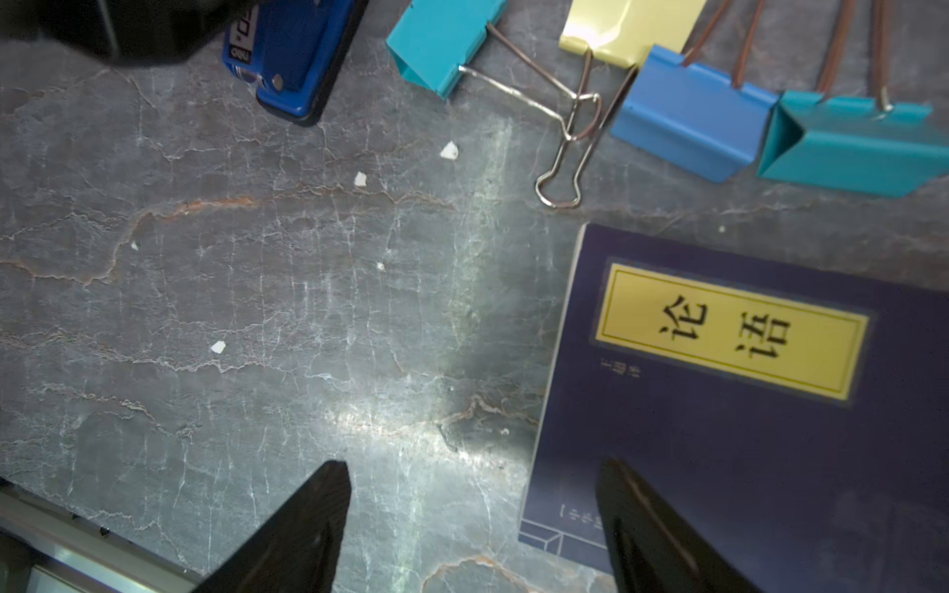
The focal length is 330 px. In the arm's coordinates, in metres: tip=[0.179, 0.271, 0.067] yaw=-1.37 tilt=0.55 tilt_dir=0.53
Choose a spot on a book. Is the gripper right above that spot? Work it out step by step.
Book: pixel (718, 461)
Going straight down, the gripper lands at: (495, 417)
Error right in the image ≈ 0.089 m
Error up in the image ≈ -0.008 m
Image right, in the arm's axes = (cos(yaw), sin(yaw)) = (cos(-1.37), sin(-1.37)) = (0.199, -0.980)
Image up, in the arm's axes = (-sin(yaw), cos(yaw)) = (0.980, 0.199)
Move = error right × image right + error up × image up = 0.089 × (0.199, -0.980) + (-0.008) × (0.980, 0.199) = (0.010, -0.089) m
Goal = tip + move = (0.179, 0.271) + (0.010, -0.089) = (0.189, 0.182) m
Length of the move = √(0.010² + (-0.089)²) = 0.090 m
Lined up (within 0.02 m)? 0.090 ≥ 0.02, so no
